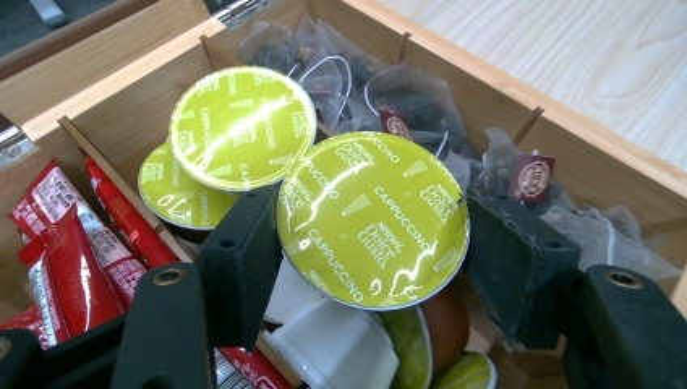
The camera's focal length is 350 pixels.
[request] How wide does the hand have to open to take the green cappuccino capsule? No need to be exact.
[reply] approx. 0.05 m
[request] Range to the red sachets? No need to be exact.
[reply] approx. 0.11 m
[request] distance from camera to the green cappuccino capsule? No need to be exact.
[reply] approx. 0.09 m
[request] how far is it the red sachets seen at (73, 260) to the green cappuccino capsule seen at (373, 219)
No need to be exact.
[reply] approx. 0.09 m
